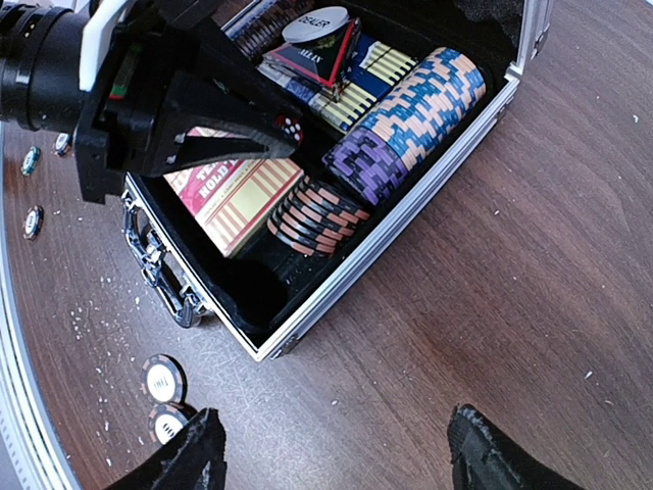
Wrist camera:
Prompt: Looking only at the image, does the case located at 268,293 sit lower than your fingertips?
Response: No

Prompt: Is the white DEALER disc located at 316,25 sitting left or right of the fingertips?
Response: Left

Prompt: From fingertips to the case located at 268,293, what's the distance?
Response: 10.9 cm

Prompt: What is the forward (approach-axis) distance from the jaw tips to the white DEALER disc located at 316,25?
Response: 17.3 cm

